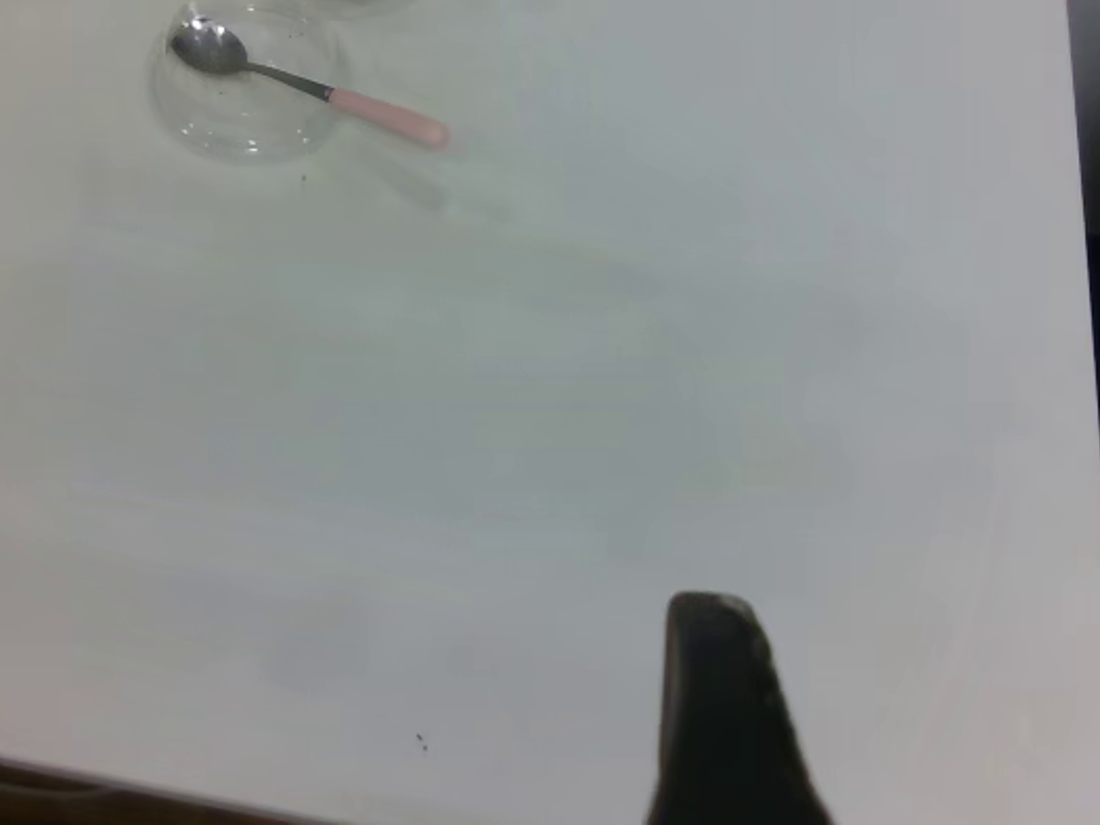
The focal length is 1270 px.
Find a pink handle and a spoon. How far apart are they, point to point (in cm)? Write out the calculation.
Pink handle: at (420, 128), depth ~ 56.7 cm
Spoon: at (206, 45), depth ~ 57.3 cm
Gap across the image ~ 10.3 cm
Depth gap = 57.3 - 56.7 = 0.6 cm
Total distance = sqrt(gap across the image**2 + depth gap**2) = sqrt(10.3**2 + 0.6**2) = 10.3 cm
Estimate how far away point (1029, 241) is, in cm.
57.0
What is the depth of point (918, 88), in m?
0.606
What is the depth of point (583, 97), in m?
0.585
